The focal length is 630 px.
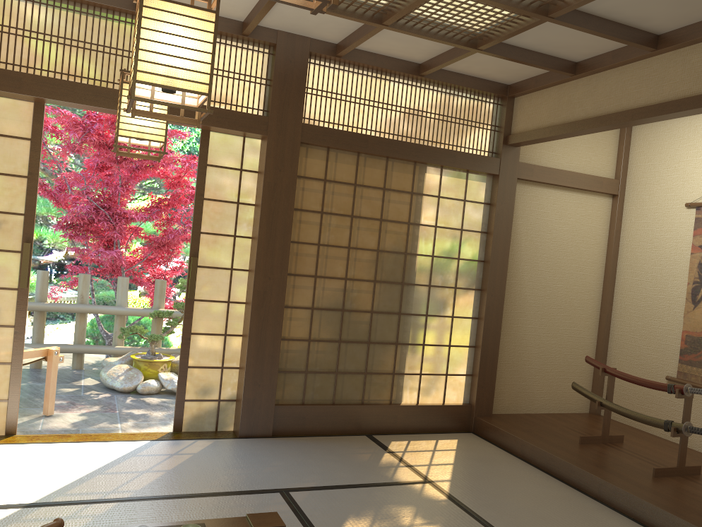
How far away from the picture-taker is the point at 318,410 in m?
4.89

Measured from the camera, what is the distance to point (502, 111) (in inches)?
212

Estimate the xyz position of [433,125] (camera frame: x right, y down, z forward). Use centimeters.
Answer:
(68, -114, 519)

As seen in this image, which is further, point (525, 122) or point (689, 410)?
point (525, 122)

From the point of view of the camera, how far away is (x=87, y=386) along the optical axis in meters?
6.06

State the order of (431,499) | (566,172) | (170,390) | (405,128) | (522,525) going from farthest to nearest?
(170,390)
(566,172)
(405,128)
(431,499)
(522,525)

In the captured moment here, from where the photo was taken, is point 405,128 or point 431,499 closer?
point 431,499

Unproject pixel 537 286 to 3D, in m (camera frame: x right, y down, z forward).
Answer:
(1.69, 0.21, 5.68)

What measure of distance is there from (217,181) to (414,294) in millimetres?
1831

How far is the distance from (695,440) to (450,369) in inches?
79.1

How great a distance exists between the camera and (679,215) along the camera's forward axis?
211 inches

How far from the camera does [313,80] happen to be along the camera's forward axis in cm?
477

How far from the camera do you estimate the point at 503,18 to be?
150 inches

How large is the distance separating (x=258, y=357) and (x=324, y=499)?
4.32ft

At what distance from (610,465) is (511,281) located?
1.77m

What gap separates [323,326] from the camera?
492 cm

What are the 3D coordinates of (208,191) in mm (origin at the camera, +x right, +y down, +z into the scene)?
(-1051, -534, 4625)

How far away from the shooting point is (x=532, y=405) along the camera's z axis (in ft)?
18.8

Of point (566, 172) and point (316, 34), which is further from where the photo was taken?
point (566, 172)

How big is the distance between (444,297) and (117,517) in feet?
10.2

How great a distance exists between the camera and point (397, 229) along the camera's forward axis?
512 centimetres

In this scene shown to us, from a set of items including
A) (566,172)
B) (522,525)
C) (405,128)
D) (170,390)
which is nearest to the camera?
(522,525)

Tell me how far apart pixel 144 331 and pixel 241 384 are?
222 centimetres
